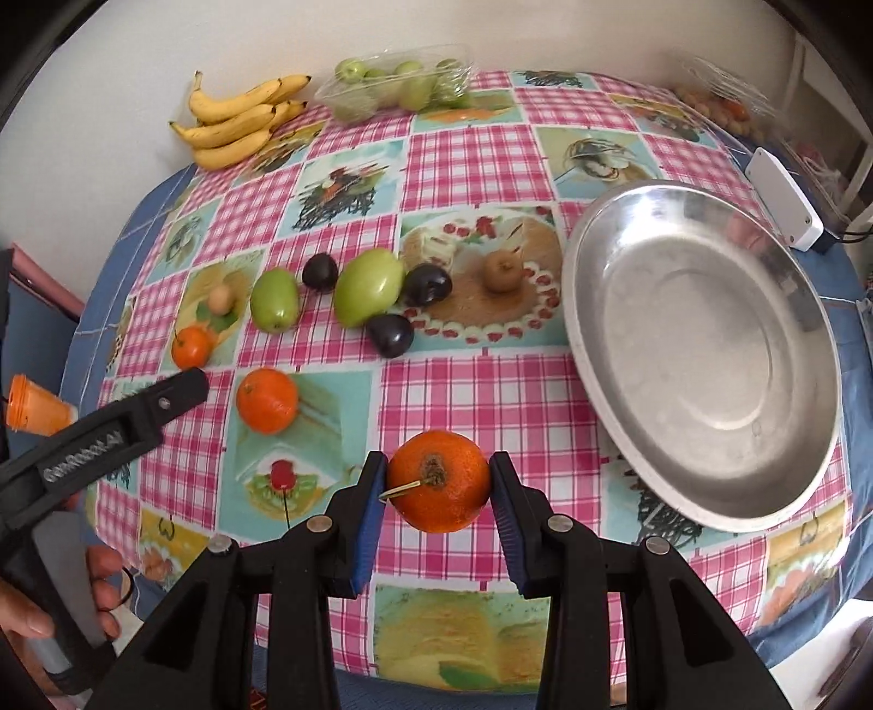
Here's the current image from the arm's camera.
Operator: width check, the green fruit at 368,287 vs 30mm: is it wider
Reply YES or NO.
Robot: YES.
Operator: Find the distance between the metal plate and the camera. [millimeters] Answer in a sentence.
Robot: That's 161mm.
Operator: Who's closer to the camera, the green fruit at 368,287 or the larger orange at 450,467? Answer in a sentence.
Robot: Pretty sure it's the larger orange.
